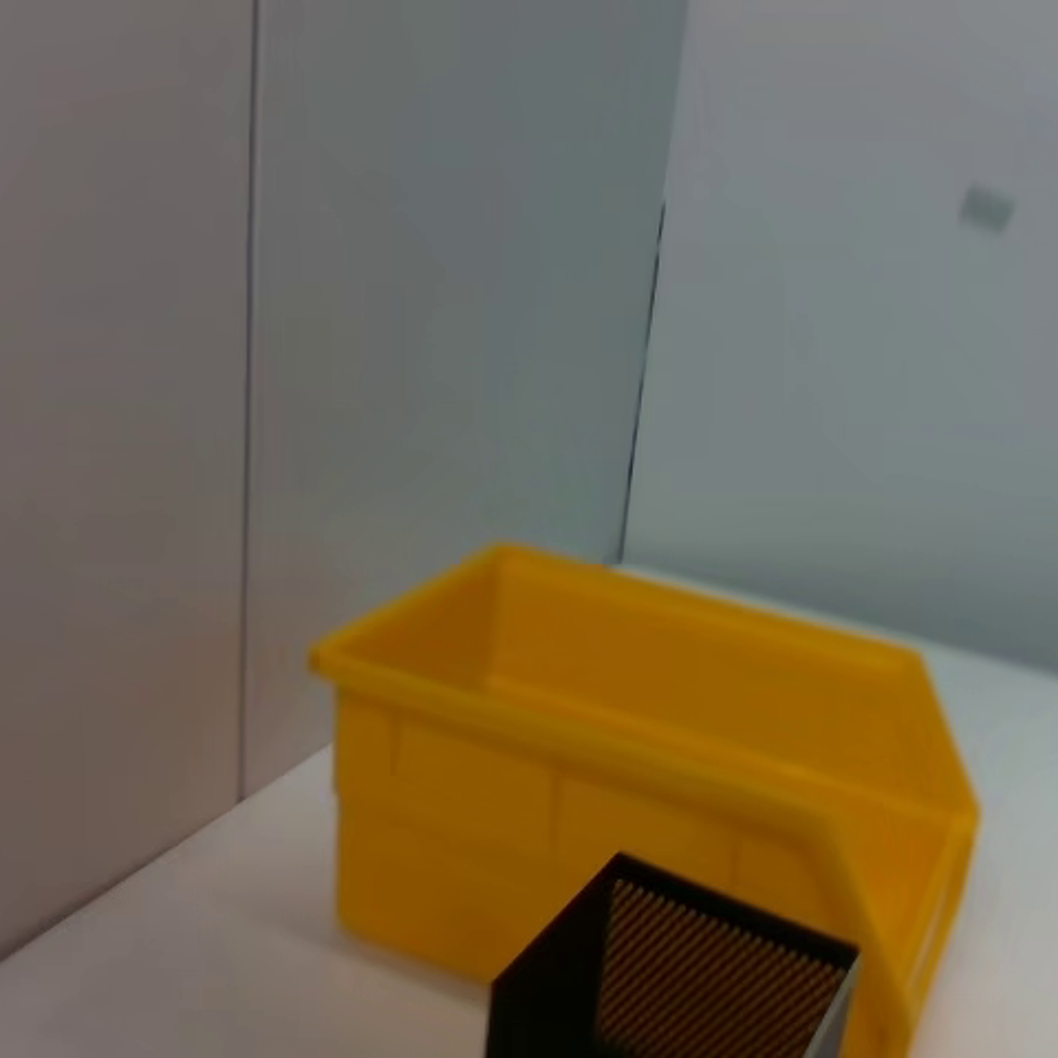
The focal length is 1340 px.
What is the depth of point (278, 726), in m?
0.60
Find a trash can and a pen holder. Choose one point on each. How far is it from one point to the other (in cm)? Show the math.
Trash can: pixel (624, 772), depth ≈ 42.0 cm
Pen holder: pixel (668, 992), depth ≈ 38.2 cm
Difference across the image ≈ 5.6 cm
Depth difference = 42.0 − 38.2 = 3.8 cm
Total distance = √(difference across the image² + depth difference²) = √(5.6² + 3.8²) = 6.8 cm
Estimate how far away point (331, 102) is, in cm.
53.4
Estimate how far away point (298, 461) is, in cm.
56.5
